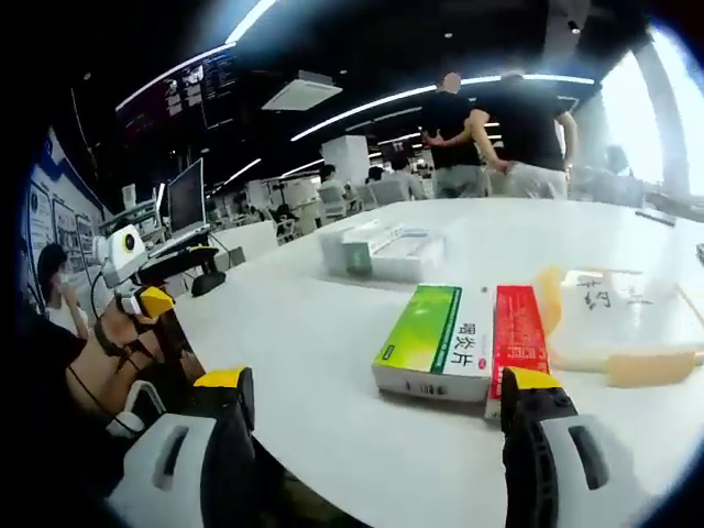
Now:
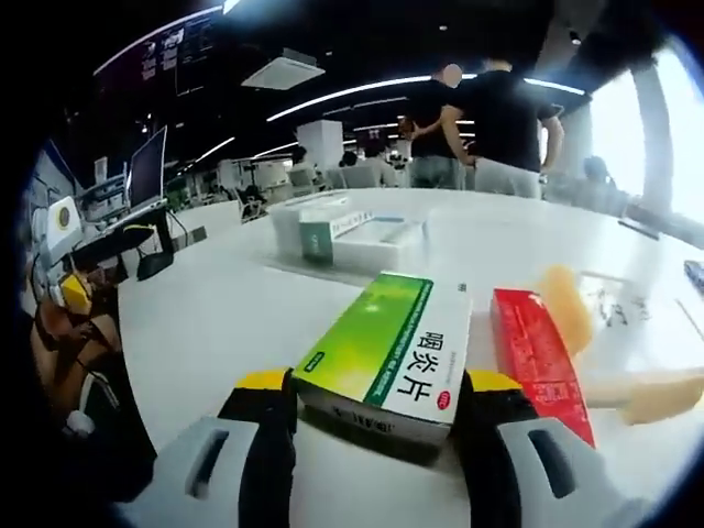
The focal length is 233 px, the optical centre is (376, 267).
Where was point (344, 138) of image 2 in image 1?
[370, 151]
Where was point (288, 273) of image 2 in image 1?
[335, 284]
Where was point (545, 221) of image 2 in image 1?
[559, 222]
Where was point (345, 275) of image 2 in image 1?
[384, 283]
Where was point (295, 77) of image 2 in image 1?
[313, 97]
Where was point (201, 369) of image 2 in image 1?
[275, 356]
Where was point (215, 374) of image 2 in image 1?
[287, 358]
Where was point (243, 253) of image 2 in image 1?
[292, 270]
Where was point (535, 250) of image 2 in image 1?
[543, 251]
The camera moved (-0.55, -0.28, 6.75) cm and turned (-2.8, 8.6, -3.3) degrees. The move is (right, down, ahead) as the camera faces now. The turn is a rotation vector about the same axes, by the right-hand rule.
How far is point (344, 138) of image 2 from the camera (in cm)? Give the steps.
In image 1: (370, 151)
Lens distortion: too large to triangulate
Estimated depth ≈ 449.6 cm
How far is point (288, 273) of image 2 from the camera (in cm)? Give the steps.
In image 1: (335, 284)
Lens distortion: small
Corrected for the turn = (335, 284) rotated by (2.8, -8.6, 3.3) degrees = (297, 270)
Shift in x = 297 - 288 = 9 px, too small to triangulate
Estimated depth ≈ 27.2 cm
